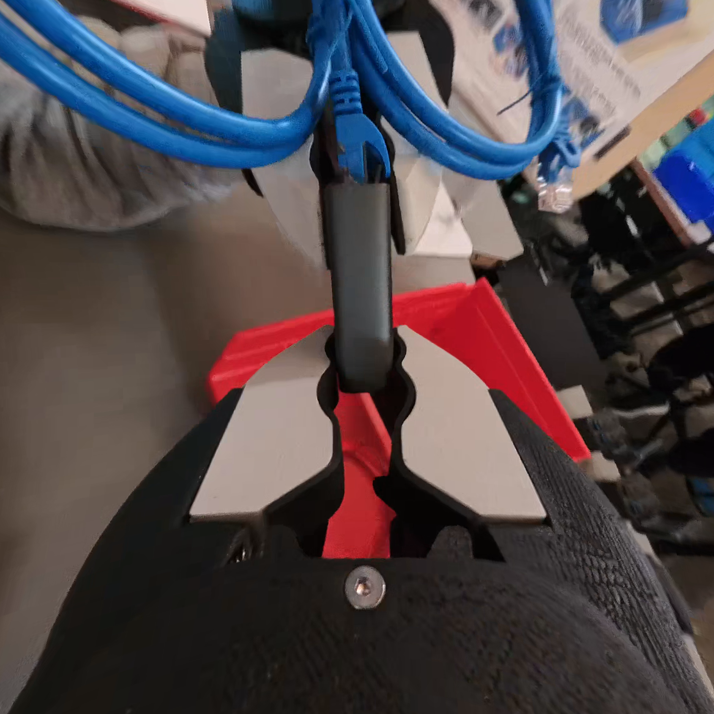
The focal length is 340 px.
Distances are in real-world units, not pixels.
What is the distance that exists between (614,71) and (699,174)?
1.508 metres

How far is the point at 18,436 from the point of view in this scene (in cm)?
23.3

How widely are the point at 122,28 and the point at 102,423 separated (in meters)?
0.465

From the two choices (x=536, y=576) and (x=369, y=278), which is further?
(x=369, y=278)

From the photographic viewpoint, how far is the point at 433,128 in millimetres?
98

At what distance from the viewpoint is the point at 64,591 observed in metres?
0.215

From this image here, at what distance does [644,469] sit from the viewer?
1.709 m

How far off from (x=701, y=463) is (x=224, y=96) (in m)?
2.161

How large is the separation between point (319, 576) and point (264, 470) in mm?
27

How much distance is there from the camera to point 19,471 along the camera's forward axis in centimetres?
22.7

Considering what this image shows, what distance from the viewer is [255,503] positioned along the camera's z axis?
6.7 centimetres

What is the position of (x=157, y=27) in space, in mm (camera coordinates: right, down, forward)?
(-243, -404, 420)

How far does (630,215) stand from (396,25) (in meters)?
1.871

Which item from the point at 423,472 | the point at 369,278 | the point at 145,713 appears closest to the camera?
the point at 145,713

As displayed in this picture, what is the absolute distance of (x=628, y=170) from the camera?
1.478m

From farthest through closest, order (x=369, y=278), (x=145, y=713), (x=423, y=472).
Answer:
1. (x=369, y=278)
2. (x=423, y=472)
3. (x=145, y=713)

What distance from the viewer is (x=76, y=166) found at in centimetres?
28.1

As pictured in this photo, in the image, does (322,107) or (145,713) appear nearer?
(145,713)

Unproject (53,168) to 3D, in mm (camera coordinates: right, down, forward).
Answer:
(-242, -151, 280)

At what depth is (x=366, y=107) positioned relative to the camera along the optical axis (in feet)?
0.395

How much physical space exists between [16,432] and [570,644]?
1.034 ft

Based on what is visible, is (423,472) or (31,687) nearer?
(31,687)

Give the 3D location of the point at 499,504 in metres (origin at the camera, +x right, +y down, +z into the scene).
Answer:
(0.028, 0.028, 0.065)
